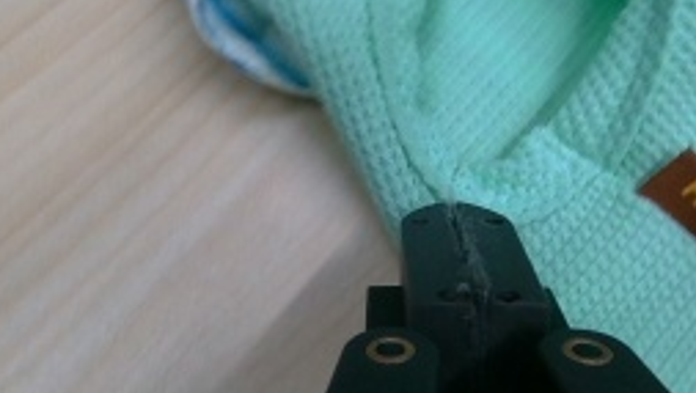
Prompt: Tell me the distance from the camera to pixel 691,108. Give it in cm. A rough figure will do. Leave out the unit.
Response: 11

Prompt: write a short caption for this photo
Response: a black gripper reaches down to a mint green knitted fabric on a pale wood surface.

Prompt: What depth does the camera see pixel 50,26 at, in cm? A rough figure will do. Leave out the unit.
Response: 14

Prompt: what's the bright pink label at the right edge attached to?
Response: the label's brown, and it's on the green fabric

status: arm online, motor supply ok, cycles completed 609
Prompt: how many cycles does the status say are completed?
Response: 609 cycles

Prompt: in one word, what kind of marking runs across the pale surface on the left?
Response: woodgrain

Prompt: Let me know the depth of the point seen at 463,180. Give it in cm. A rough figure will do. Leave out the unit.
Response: 10

